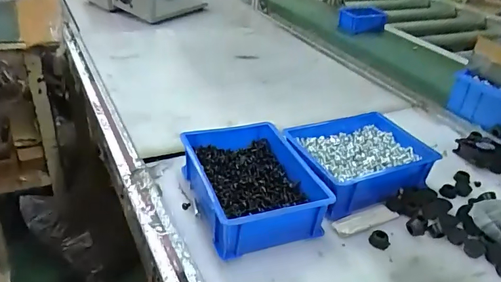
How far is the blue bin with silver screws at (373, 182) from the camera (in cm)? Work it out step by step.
Edge pixels: (284, 131), (441, 157)
Physical size ≈ 24.4 cm
Size in the image = √((441 − 284)² + (157 − 131)²) = 159 px
Focal length ≈ 400 px
Depth = focal length × physical size / size in the image = 400 × 24.4 / 159 = 61.4 cm
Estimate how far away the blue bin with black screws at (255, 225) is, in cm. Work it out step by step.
Edge pixels: (196, 205), (317, 175)
Physical size ≈ 16.9 cm
Size in the image = √((317 − 196)² + (205 − 175)²) = 125 px
Depth = focal length × physical size / size in the image = 400 × 16.9 / 125 = 54.1 cm
